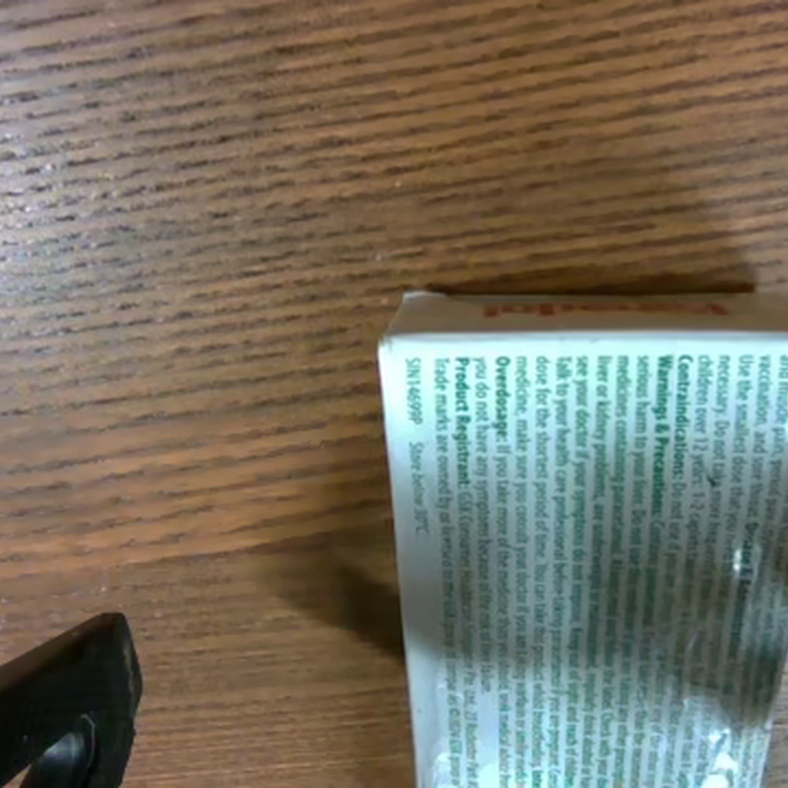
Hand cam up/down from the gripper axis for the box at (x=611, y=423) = Up.
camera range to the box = 78 millimeters.
